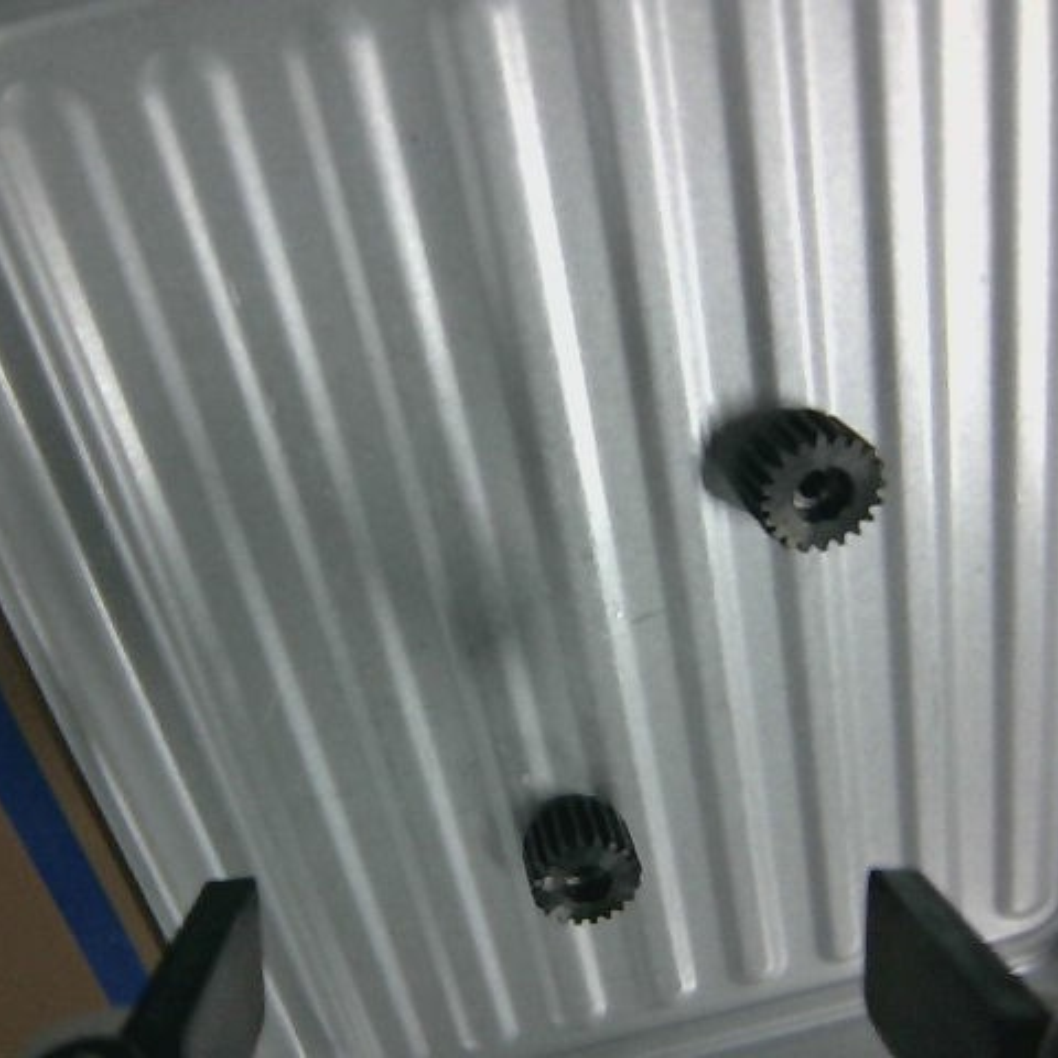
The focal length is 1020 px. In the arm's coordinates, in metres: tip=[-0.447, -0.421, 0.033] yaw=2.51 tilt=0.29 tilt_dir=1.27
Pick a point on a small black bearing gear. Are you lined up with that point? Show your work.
Small black bearing gear: at (580, 858)
Where the gripper would land: (525, 766)
Offset right in the image ≈ 0.009 m
Offset up in the image ≈ -0.013 m
Image right, in the arm's axes = (cos(yaw), sin(yaw)) = (cos(2.51), sin(2.51)) = (-0.807, 0.590)
Image up, in the arm's axes = (-sin(yaw), cos(yaw)) = (-0.590, -0.807)
Move = offset right × image right + offset up × image up = 0.009 × (-0.807, 0.590) + (-0.013) × (-0.590, -0.807) = (0.000, 0.016) m
New position = tip + move = (-0.447, -0.421) + (0.000, 0.016) = (-0.447, -0.405) m
Length of the move = √(0.000² + 0.016²) = 0.016 m
Lined up (within 0.02 m)? 0.016 < 0.02, so yes
